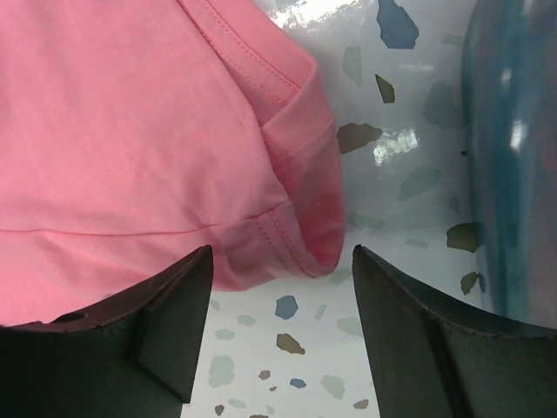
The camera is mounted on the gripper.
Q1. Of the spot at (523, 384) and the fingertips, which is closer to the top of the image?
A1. The fingertips are closer to the top edge than the spot at (523, 384).

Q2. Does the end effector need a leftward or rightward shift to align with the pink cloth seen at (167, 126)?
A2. Should be left.

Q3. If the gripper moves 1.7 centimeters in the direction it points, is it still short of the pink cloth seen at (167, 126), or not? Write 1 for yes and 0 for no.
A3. 1

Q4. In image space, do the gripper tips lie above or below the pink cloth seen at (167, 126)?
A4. The gripper tips appear below the pink cloth seen at (167, 126) in the photo.

